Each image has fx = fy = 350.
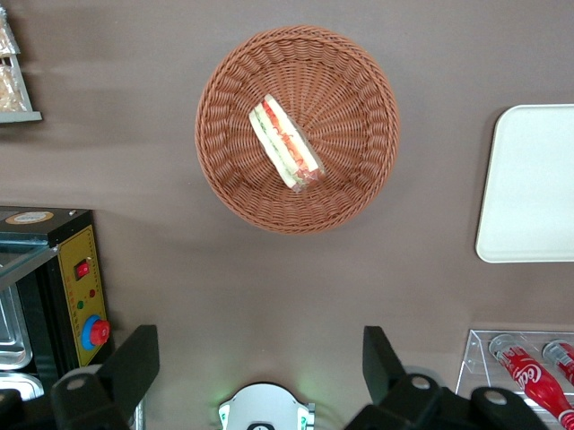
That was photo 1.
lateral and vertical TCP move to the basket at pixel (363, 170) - right: 0.131 meters; up: 0.066 meters
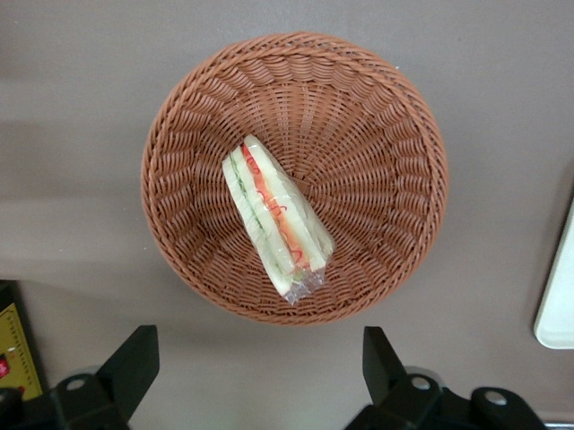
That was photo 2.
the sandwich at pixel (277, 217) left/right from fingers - right: 0.002 meters
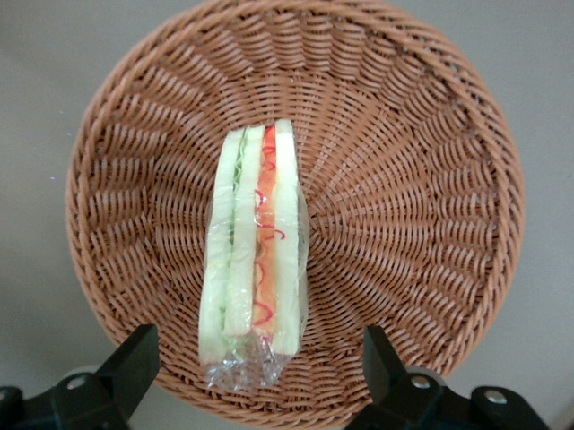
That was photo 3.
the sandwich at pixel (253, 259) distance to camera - 0.177 meters
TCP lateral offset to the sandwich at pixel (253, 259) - left: 0.006 meters
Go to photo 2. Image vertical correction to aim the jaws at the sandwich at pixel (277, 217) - up
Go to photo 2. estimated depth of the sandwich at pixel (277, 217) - 0.300 meters
